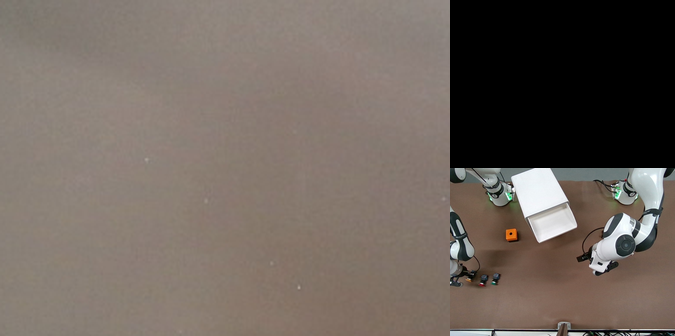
the point at (142, 46) vs the point at (297, 321) nearer camera ... The point at (142, 46).
the point at (372, 131)–the point at (9, 39) distance ... 204 millimeters.
the point at (372, 131) vs the point at (173, 315) closest ... The point at (372, 131).
estimated depth of the point at (435, 135) ... 391 millimeters.
the point at (394, 193) depth (from camera) ... 408 millimeters.
